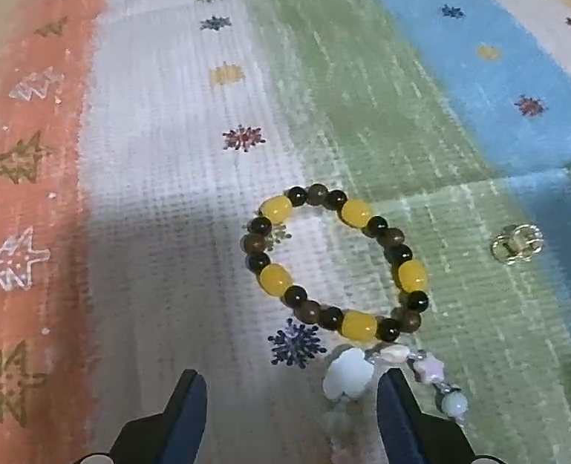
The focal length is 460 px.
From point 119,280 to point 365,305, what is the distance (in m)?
0.111

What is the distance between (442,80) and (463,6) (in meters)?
0.122

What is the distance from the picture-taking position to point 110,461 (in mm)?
74

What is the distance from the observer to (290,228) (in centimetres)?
21.5

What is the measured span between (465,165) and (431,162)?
0.021m

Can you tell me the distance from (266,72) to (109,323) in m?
0.179

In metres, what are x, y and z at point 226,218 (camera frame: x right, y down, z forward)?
(-0.028, -0.007, 0.218)

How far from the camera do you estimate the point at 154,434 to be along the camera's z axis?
8.5cm

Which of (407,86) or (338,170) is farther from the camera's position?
(407,86)

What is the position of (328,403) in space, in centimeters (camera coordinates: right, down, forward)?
(1.7, 6.7, 16.9)

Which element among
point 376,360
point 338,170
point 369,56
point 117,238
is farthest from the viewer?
point 369,56

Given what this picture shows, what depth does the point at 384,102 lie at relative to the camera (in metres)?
0.265

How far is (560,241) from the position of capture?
0.213m

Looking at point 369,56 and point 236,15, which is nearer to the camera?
point 369,56

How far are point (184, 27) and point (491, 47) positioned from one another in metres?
0.231

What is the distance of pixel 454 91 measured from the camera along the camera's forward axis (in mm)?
274

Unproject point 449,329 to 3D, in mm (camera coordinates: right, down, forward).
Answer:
(72, 42, 187)

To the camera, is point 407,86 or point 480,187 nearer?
point 480,187

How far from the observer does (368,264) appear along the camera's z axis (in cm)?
20.4

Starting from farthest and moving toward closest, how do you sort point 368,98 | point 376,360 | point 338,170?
point 368,98
point 338,170
point 376,360

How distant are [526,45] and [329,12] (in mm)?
161

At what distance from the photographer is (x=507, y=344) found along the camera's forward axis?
0.183 m

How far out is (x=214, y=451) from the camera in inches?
6.21
